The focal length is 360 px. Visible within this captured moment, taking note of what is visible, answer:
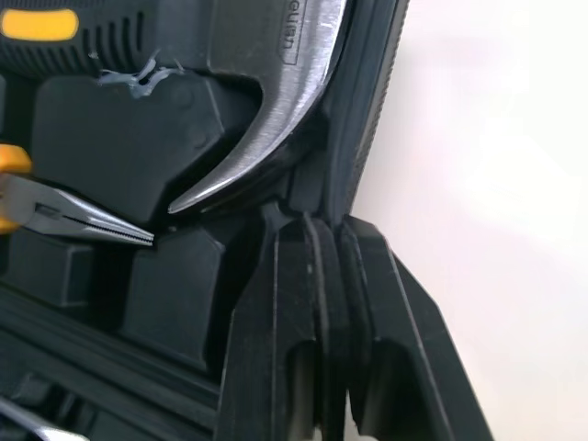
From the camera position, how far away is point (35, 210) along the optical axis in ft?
0.39

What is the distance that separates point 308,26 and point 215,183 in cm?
4.7

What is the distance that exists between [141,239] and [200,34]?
2.42 inches

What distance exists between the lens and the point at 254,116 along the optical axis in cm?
10.2

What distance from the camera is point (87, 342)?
0.336 feet

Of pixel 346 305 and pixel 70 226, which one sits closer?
pixel 346 305

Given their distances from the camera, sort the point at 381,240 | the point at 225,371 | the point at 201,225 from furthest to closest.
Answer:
the point at 201,225 → the point at 381,240 → the point at 225,371

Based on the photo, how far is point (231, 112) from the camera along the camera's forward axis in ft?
0.33

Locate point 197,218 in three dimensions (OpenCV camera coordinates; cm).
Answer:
(-2.7, -0.1, 10.2)

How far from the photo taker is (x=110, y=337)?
0.329 feet

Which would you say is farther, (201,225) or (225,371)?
(201,225)

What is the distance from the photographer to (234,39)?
0.10 m

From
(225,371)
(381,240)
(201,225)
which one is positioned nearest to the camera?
(225,371)

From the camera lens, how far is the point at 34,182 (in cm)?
11.8

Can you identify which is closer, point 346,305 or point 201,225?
point 346,305

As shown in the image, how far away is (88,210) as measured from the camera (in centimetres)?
10.9

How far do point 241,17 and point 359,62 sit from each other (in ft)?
0.12

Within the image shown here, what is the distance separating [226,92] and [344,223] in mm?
50

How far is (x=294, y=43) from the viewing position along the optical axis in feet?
0.30

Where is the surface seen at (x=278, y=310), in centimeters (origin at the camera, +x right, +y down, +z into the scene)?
(-0.2, 1.5, 6.1)

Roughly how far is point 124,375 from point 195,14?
10.3cm

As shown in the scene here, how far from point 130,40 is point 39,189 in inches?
2.22

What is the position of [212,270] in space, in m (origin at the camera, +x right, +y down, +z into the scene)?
(-0.021, 0.013, 0.095)
